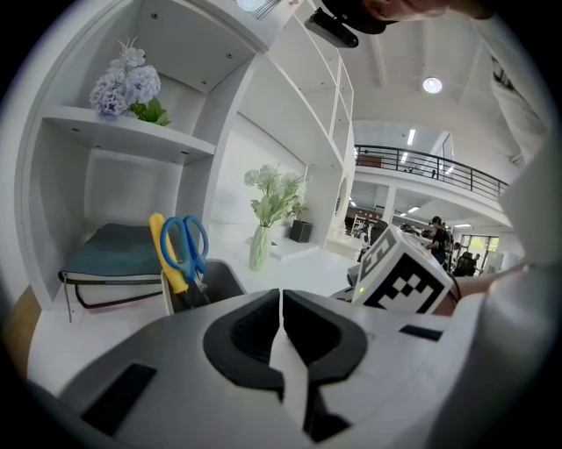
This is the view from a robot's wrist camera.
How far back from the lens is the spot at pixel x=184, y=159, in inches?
about 8.8 inches

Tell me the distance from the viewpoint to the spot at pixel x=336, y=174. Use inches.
about 29.2 inches

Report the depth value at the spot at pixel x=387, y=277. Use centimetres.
about 7.8 centimetres

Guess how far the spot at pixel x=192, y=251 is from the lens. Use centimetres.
about 14.4 centimetres

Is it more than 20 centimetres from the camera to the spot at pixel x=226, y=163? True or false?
true

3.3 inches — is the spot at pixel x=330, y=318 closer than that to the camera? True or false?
true

